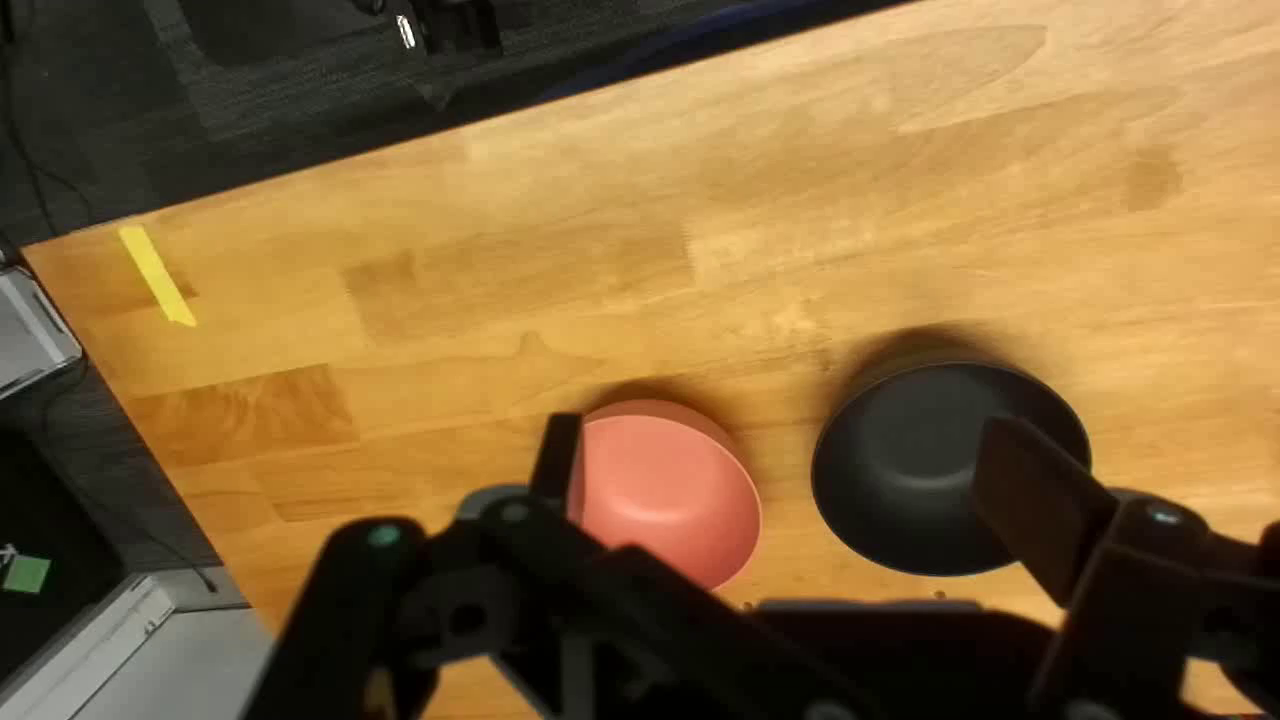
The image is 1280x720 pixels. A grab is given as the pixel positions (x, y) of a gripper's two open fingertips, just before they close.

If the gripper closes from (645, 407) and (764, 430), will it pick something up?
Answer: No

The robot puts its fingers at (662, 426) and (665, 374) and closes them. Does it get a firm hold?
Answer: Yes

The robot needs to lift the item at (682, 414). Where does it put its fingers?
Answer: [[680, 369], [687, 440]]

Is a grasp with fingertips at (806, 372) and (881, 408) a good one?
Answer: Yes

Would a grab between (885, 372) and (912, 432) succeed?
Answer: No

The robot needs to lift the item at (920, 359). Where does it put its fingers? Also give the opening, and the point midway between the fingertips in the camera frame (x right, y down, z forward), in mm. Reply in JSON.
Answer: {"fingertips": [[869, 344], [893, 383]], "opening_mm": 35, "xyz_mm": [163, 1, 503]}

